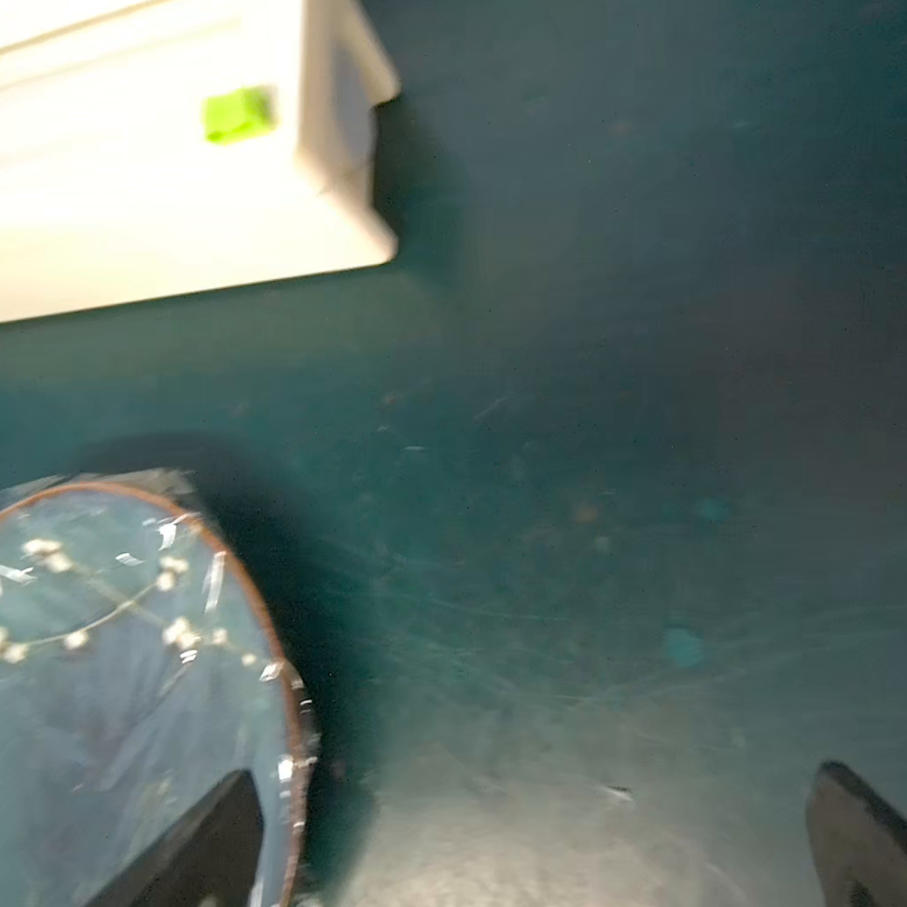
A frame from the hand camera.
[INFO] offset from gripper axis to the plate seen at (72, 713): Left 0.198 metres, down 0.109 metres.
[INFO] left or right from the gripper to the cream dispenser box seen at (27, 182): Left.
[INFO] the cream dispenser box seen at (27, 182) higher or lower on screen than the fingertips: Higher.
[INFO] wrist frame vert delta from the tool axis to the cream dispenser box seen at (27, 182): Up 0.087 metres.
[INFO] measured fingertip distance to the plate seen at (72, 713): 0.259 metres.
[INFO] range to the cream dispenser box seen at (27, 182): 0.222 metres.
